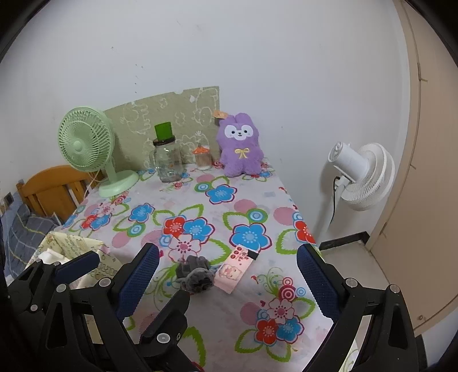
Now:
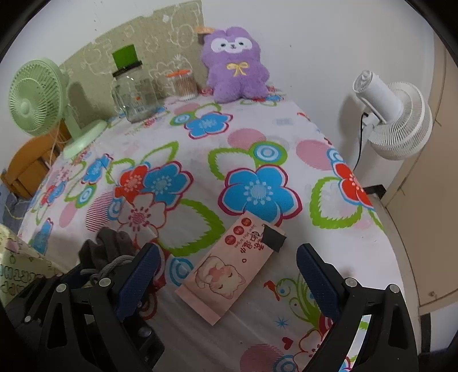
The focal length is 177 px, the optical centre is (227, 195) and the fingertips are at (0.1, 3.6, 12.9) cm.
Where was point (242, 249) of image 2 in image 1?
[239, 259]
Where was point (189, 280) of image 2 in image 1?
[216, 274]
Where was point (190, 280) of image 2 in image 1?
[216, 274]
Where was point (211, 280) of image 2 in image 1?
[226, 274]
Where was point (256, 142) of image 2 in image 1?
[250, 209]
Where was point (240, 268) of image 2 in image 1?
[238, 267]
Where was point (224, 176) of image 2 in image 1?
[232, 228]
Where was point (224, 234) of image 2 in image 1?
[230, 254]
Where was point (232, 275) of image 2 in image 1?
[235, 270]
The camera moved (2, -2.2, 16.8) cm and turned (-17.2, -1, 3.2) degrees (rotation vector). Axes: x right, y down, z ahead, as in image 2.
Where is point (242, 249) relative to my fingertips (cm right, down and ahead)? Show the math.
Match in image 1: (239, 259)
Lens distortion: too large to triangulate
Estimated depth ~ 12.9 cm
Right of the camera = (x - centre x) * depth / focal length = (242 - 227) * 12.9 / 177 = 1.1 cm
Down from the camera = (y - centre y) * depth / focal length = (249 - 195) * 12.9 / 177 = 3.9 cm
Offset = (right, down, depth) - fingertips = (1.1, 3.9, 12.9) - (0.1, 3.6, 12.9) = (1.0, 0.3, 0.0) cm
If I closed now, would that point be between the fingertips? yes
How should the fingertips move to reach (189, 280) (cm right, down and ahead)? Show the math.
Match in image 1: (216, 274)
Lens distortion: significant, but it mostly cancels in the depth
Corrected for the turn = (216, 274) rotated by (17.2, 1, -3.2) degrees = (223, 217)
Parallax in y = 217 - 280 = -63 px
Pixels from centre = 217 - 195 = 22 px
Depth = (focal length * move down - pixels from centre * move ahead) / parallax = (177 * (-2.2) - 22 * 16.8) / (-63) = (-389.4 - 369.6) / (-63) = -759 / (-63) = 12.0 cm
Right of the camera ~ -2.8 cm
Down from the camera ~ 6.3 cm
Offset = (right, down, depth) - fingertips = (-2.8, 6.3, 12.0) - (0.1, 3.6, 12.9) = (-2.9, 2.7, -0.9) cm
If I closed now, would that point be between the fingertips? no
